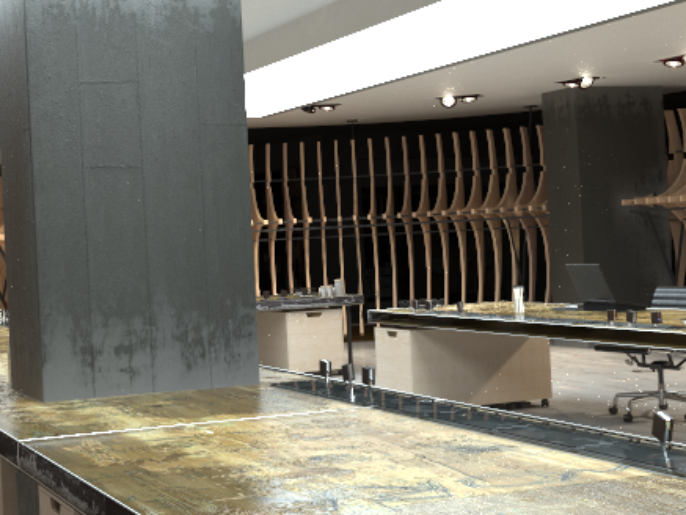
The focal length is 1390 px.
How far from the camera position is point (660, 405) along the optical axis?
31.6ft

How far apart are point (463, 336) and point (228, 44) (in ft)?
16.0

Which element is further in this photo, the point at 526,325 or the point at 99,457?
the point at 526,325

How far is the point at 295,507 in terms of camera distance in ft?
9.87

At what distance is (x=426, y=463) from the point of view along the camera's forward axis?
11.5 feet

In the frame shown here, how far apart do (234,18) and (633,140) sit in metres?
10.3

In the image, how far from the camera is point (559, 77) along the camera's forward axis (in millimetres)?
13992

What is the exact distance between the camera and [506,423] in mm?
4109

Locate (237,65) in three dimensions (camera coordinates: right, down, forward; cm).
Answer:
(-42, -78, 558)

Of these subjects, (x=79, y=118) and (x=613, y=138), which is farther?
(x=613, y=138)

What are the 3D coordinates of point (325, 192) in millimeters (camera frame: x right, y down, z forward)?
(-272, -1002, 21397)

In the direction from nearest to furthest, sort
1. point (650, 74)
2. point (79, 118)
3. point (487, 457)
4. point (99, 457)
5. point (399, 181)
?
point (487, 457) < point (99, 457) < point (79, 118) < point (650, 74) < point (399, 181)

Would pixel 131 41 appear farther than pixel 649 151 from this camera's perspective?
No

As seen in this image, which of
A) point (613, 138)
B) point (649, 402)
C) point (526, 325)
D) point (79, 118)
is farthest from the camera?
point (613, 138)

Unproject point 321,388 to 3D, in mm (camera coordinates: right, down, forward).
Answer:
(-84, 490, 5230)

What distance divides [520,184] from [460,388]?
44.3 feet

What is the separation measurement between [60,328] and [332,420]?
4.48 ft

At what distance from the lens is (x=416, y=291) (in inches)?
885

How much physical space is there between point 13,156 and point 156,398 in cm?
117

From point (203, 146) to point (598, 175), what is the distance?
1012 centimetres

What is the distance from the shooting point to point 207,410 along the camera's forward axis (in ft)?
15.7

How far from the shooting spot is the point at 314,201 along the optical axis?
2181 centimetres

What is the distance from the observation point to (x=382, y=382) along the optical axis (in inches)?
406
